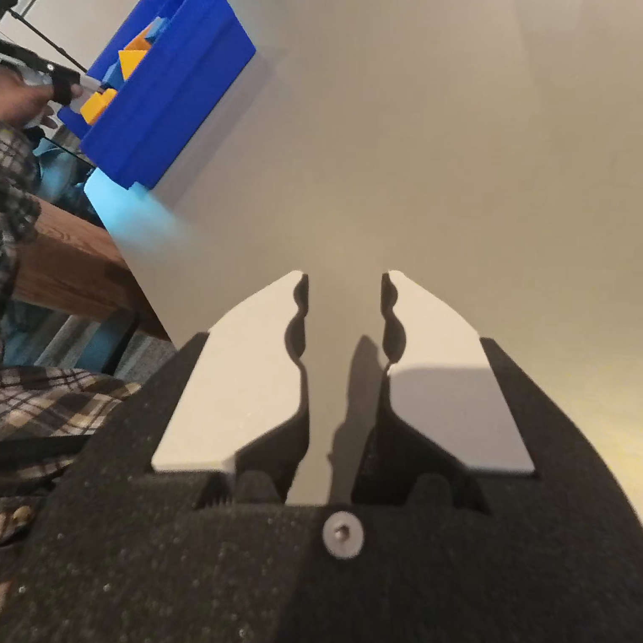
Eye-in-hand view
Can you tell if the point at 23,192 is more than 1 m away from the camera? Answer yes or no. -> no
the depth at the point at 87,208 (meters)? -> approximately 2.208 m
what depth is the point at 236,117 at
(Unit: meters) -> approximately 0.461 m
What's the range from the camera to the point at 356,90 (meters)? -> approximately 0.344 m
What's the z-distance of the point at 244,472 from the camera (meters)? -> approximately 0.067 m
Taking 0.1 m as the threshold, is the point at 406,168 beyond it from the camera? Answer yes or no. -> yes
